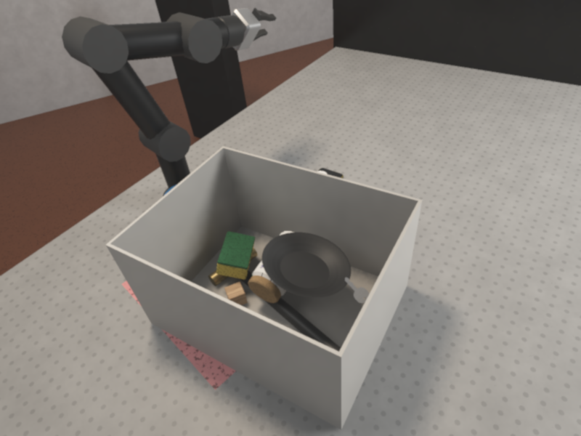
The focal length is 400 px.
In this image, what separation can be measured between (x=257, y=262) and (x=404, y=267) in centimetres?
31.9

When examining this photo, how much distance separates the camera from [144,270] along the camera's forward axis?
60.3 centimetres

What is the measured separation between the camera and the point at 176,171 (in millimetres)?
934

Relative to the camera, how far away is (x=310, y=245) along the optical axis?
74.7 centimetres

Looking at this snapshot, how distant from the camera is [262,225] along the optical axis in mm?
897

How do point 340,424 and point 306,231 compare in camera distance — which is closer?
point 340,424

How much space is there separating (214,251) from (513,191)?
2.346ft

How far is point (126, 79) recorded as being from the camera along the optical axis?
75.5 centimetres

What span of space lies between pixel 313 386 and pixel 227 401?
0.579ft

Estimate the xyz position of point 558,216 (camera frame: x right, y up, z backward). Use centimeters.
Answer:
(58.9, 0.2, -88.1)

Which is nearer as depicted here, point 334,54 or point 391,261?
point 391,261

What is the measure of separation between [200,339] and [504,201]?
739 millimetres

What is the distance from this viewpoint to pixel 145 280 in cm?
62.8

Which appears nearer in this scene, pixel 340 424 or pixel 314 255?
pixel 340 424

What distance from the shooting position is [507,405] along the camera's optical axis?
606 millimetres

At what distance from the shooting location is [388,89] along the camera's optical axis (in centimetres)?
139.7

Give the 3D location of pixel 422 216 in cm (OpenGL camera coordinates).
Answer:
(30.2, 0.2, -91.8)

